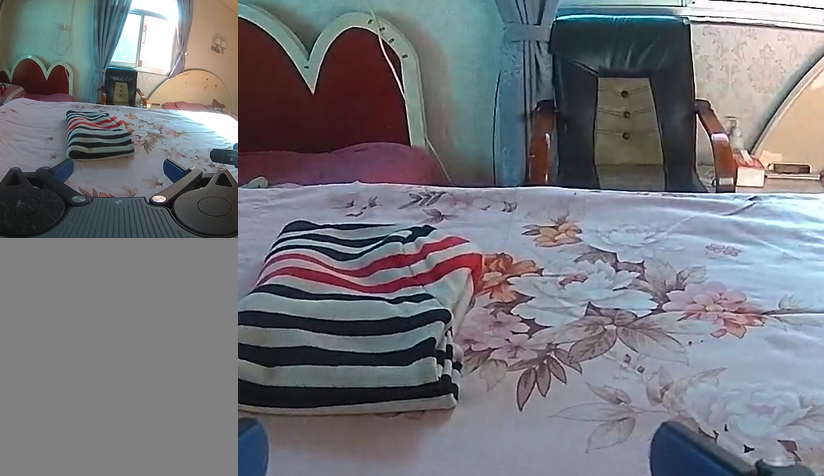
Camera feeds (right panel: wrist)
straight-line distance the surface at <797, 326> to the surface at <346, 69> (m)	1.8
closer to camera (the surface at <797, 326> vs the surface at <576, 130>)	surface at <797, 326>
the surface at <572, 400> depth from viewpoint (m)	0.4
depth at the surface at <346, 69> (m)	1.9
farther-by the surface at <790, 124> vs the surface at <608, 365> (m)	1.3
